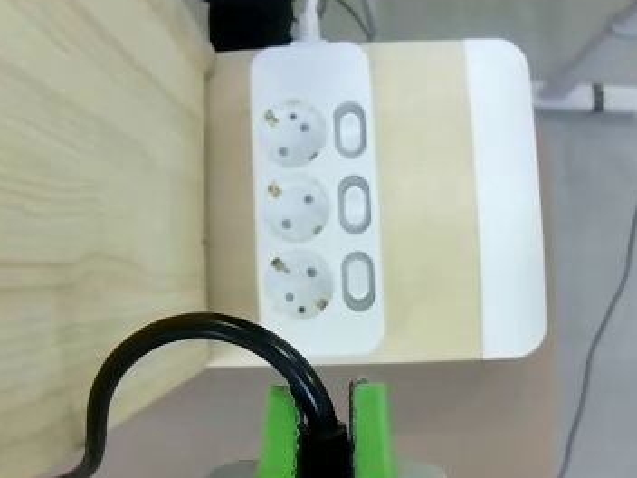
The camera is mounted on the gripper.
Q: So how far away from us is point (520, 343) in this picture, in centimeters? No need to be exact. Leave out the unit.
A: 38
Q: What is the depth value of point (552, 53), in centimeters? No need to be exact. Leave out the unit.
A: 136
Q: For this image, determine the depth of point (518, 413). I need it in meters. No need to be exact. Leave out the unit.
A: 0.43
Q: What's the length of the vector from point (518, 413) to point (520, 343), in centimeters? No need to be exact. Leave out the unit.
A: 8
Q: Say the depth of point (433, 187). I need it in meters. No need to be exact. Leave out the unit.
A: 0.39
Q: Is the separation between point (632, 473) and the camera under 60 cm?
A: no
